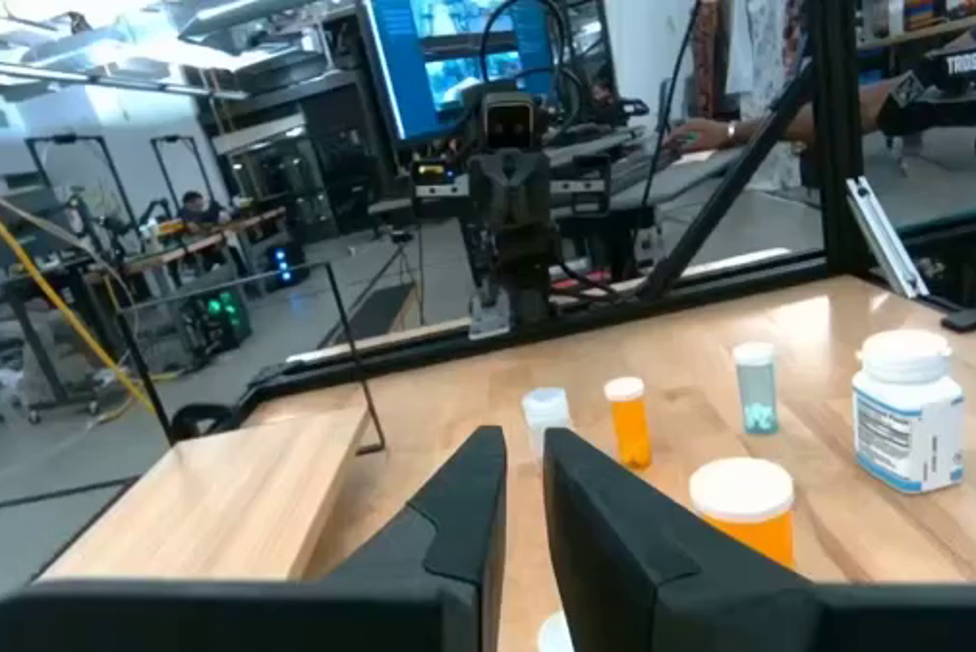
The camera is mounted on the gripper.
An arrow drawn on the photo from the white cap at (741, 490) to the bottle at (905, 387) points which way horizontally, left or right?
Right
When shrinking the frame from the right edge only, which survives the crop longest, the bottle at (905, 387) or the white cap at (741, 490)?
The white cap
